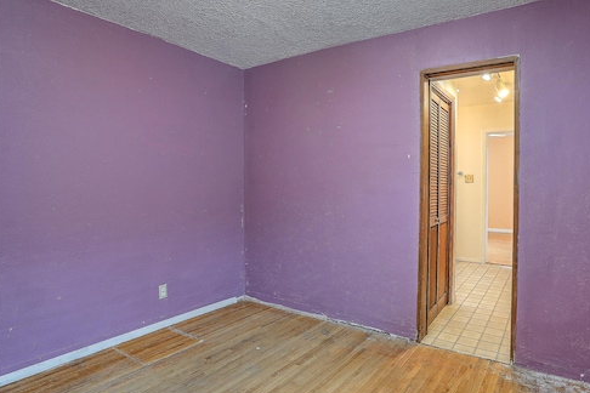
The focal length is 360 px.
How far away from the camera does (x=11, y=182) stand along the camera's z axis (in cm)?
238

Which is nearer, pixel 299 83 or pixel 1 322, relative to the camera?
pixel 1 322

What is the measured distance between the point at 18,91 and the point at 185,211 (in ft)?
4.75

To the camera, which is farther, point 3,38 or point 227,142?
point 227,142

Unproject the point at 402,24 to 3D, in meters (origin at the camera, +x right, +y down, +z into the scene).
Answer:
(0.81, -1.30, 2.64)

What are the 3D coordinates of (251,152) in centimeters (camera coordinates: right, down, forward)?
(-44, -47, 383)

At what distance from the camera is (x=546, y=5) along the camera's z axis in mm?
2188

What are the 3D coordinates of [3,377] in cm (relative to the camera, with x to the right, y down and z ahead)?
(-178, 111, 238)

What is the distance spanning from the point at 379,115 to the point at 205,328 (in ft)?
7.61

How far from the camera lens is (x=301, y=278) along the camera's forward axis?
11.4 ft

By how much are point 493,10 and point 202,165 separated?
2.69 meters

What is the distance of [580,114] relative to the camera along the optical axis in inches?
82.6

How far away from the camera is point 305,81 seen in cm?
337

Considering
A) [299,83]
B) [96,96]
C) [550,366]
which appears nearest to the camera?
[550,366]

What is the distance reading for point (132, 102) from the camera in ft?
9.72

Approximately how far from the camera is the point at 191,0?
95.0 inches

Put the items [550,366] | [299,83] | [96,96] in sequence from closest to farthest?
[550,366] < [96,96] < [299,83]

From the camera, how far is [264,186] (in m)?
3.74

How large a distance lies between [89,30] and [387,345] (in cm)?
320

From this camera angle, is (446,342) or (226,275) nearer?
(446,342)

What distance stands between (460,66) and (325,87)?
1165 mm

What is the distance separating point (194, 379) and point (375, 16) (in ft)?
8.98

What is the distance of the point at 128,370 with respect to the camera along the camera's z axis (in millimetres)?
2515
